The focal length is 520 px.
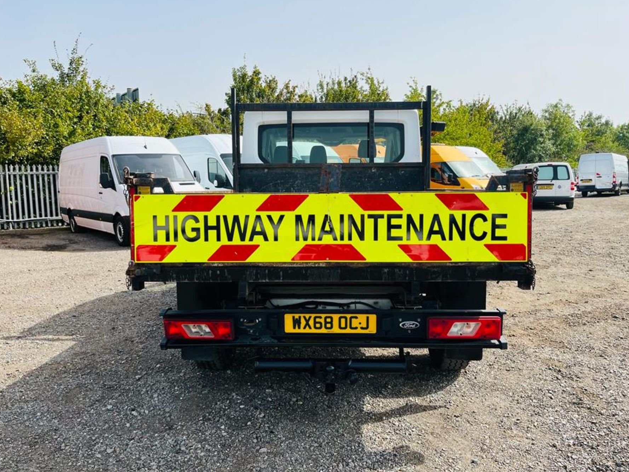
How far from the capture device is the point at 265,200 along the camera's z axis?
3068 mm

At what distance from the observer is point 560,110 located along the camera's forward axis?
54.6 meters

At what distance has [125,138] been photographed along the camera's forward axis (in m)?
12.2

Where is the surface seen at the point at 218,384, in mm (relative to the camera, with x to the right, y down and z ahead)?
(-741, 1151, 4059)

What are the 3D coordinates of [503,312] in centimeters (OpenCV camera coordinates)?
(121, 49, 335)

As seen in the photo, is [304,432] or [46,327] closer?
[304,432]

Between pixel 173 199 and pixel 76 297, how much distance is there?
4.79 meters

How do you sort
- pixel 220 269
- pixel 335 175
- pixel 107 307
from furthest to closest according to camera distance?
pixel 107 307 > pixel 335 175 > pixel 220 269

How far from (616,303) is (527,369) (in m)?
2.98

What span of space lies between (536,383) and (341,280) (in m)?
2.11

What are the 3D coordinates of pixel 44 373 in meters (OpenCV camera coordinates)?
(-2.28, 1.16, 4.43)

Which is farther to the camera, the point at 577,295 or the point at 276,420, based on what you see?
the point at 577,295

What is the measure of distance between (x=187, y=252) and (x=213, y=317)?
481 mm

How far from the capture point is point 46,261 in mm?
10142

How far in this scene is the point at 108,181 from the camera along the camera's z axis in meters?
11.4

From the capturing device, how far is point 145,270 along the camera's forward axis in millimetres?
3116

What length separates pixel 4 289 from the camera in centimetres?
776

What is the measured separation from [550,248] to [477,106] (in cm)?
2495

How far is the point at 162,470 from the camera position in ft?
9.63

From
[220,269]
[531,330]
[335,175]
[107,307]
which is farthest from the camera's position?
[107,307]

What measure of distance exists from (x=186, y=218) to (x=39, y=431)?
1.75m

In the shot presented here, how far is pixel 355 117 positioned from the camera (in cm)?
557
